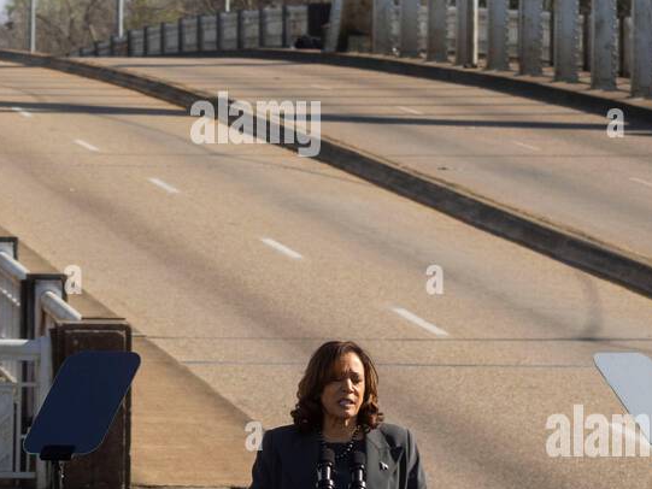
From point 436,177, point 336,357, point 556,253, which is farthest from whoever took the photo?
point 436,177

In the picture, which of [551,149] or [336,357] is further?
[551,149]

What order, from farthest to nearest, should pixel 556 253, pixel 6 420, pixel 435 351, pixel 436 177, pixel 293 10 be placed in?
pixel 293 10, pixel 436 177, pixel 556 253, pixel 435 351, pixel 6 420

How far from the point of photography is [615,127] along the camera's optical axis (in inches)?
1419

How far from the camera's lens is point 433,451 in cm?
1620

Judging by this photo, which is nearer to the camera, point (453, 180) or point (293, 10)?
point (453, 180)

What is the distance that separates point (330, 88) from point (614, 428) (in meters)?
27.8

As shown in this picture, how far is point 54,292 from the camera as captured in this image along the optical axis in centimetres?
1719

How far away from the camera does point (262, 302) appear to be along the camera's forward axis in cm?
2188

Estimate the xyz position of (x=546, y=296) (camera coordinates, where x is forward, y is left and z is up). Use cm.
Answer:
(2254, -230, -54)

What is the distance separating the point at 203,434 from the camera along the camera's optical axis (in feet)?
54.7

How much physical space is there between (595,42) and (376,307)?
847 inches

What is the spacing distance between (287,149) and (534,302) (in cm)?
1275

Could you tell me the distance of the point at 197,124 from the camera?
122 feet

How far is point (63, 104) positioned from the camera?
41.0 metres

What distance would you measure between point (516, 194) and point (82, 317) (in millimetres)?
12794

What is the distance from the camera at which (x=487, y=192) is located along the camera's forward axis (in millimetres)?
28703

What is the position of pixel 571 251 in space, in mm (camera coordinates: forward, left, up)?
(24806, -2820, -74)

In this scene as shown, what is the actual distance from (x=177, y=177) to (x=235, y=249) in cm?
580

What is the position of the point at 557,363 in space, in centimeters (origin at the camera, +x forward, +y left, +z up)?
(1920, -205, -105)

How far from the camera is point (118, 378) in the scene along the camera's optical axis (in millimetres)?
6896

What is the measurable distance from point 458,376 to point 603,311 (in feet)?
11.2
